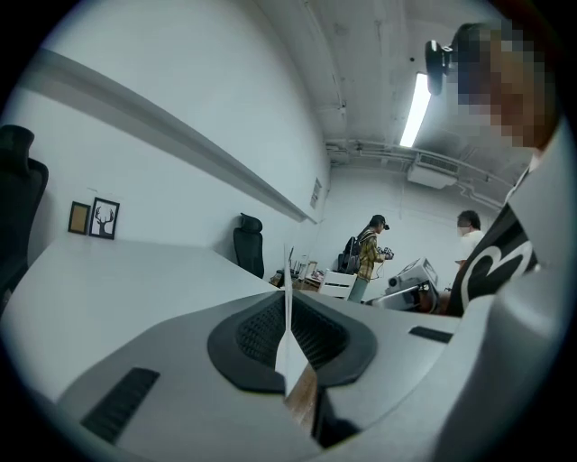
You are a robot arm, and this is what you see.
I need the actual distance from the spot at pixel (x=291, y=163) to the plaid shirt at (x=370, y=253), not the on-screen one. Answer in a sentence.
The distance separating the spot at pixel (x=291, y=163) and the plaid shirt at (x=370, y=253) is roughly 1.40 meters.
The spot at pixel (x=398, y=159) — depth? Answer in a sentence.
The spot at pixel (x=398, y=159) appears at a camera distance of 1.99 meters.
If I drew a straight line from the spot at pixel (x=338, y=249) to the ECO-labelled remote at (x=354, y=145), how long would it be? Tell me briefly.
I don't see any ECO-labelled remote in this image.
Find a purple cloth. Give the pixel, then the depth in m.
I'd need a view that shows the purple cloth, and this one doesn't.
